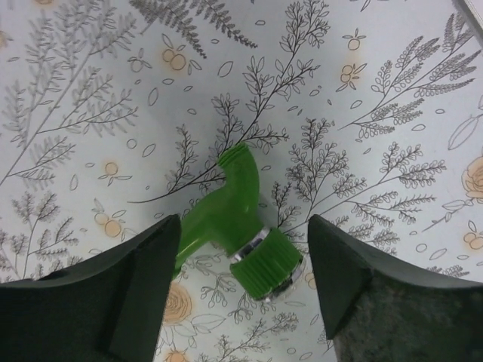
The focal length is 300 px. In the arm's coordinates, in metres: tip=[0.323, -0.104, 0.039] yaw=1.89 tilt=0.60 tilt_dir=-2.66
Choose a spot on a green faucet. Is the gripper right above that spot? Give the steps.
Green faucet: at (267, 265)
Where the gripper would land: (245, 212)
Gap right in the image ~ 0.013 m
Gap up in the image ~ -0.025 m
Image right, in the arm's axes = (cos(yaw), sin(yaw)) = (cos(1.89), sin(1.89)) = (-0.314, 0.949)
Image up, in the arm's axes = (-sin(yaw), cos(yaw)) = (-0.949, -0.314)
Move = gap right * image right + gap up * image up = 0.013 * (-0.314, 0.949) + (-0.025) * (-0.949, -0.314) = (0.020, 0.020) m
Goal = tip + move = (0.323, -0.104) + (0.020, 0.020) = (0.343, -0.084) m
Distance to move = sqrt(0.020**2 + 0.020**2) = 0.028 m
Lined up (within 0.02 m)? 0.028 >= 0.02, so no
